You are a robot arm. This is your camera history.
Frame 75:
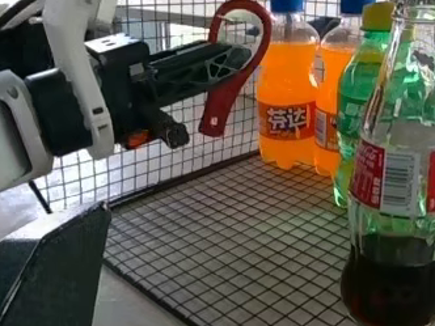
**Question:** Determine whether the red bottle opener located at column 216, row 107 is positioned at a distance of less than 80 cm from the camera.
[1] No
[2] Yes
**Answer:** [2]

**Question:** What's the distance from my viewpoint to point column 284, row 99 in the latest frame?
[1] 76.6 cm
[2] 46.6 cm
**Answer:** [2]

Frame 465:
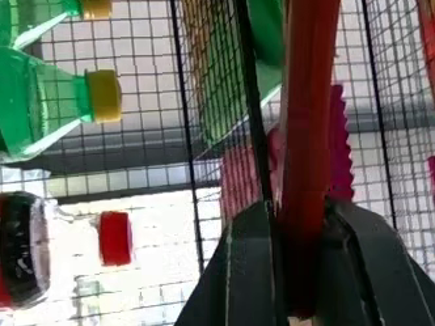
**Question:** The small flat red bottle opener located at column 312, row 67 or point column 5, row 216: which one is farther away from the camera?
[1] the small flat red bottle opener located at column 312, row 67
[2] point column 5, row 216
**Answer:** [2]

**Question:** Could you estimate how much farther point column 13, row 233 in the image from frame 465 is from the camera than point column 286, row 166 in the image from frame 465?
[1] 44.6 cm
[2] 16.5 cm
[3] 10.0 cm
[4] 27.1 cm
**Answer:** [2]

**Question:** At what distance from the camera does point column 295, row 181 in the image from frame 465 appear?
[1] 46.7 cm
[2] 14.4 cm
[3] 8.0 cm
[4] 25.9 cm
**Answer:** [3]

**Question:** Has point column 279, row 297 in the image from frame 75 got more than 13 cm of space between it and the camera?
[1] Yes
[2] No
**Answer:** [1]

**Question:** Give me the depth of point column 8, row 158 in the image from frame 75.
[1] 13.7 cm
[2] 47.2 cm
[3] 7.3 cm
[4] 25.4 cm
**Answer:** [4]

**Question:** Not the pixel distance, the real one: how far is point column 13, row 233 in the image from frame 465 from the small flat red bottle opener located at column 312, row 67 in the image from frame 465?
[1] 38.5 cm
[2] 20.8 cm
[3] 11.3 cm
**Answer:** [2]

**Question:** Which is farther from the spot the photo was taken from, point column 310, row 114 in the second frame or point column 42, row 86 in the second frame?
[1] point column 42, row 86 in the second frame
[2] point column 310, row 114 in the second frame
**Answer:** [1]

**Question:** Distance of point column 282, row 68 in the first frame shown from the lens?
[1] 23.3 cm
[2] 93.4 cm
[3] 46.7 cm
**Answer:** [3]

